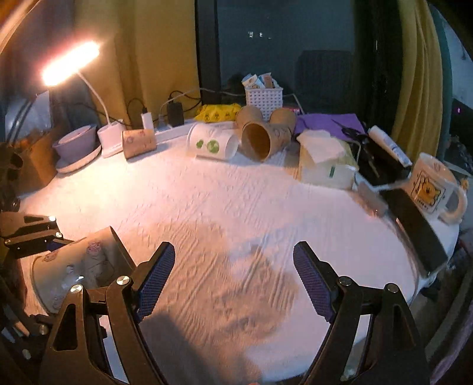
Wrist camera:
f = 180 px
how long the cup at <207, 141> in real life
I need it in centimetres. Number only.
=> 9.9
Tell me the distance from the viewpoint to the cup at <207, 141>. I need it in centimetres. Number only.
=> 32.0
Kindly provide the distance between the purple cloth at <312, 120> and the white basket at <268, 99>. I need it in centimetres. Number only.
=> 13.0
